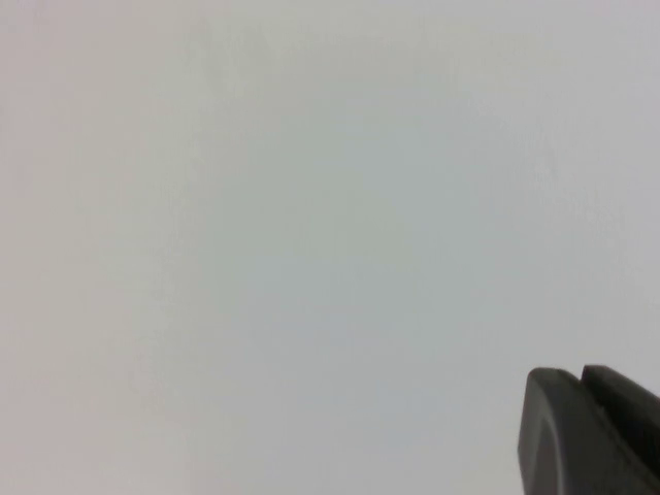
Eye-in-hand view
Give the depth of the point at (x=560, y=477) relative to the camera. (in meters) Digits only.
0.082

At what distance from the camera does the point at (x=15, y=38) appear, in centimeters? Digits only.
36.8

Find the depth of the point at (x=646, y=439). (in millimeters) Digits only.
92

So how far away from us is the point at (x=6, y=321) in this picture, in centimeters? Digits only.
39.9

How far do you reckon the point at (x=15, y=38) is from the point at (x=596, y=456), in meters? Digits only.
0.390

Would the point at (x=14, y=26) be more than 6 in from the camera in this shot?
Yes

